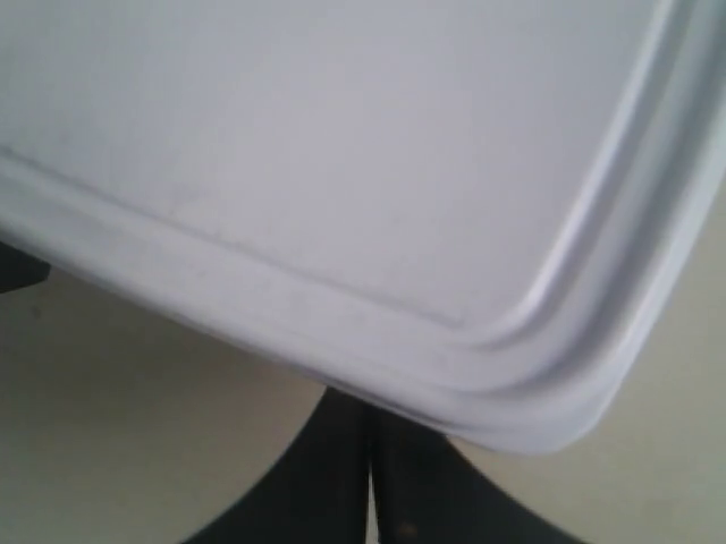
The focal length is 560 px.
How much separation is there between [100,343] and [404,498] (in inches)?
5.79

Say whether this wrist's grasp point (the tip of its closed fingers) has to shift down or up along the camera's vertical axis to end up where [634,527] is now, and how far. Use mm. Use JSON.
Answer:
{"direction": "down", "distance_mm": 33}

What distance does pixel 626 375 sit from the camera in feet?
0.447

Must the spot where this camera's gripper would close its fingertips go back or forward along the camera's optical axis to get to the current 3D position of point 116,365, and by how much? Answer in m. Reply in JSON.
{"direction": "forward", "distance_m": 0.062}

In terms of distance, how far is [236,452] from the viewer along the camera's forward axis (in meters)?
0.166

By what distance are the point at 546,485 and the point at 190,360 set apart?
0.108 m

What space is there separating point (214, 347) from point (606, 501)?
0.115 metres

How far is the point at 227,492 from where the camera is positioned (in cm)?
16.5

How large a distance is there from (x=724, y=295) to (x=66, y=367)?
0.195 meters

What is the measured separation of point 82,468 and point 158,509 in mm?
30

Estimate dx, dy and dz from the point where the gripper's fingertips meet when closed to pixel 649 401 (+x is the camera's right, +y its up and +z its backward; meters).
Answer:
(0.070, -0.004, -0.019)

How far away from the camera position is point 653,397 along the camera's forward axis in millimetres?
139

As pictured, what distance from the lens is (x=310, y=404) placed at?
162 mm

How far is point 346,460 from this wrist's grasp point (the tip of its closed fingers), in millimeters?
40

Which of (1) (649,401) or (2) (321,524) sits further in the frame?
(1) (649,401)

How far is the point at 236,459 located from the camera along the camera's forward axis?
166mm

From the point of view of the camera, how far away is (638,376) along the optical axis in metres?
0.141

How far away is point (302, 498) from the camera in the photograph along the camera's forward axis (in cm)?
7.0

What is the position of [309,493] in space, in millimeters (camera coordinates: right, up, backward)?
(-7, -31, -72)

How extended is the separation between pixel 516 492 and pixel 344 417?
75 mm

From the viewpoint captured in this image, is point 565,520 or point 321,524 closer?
point 321,524

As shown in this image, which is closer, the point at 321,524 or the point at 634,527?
the point at 321,524

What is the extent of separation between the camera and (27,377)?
7.51 inches

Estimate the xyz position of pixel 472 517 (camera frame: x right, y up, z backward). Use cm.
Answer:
(1.3, -3.1, -6.5)

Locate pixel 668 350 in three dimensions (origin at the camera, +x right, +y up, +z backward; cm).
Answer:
(7.6, -2.5, -14.0)
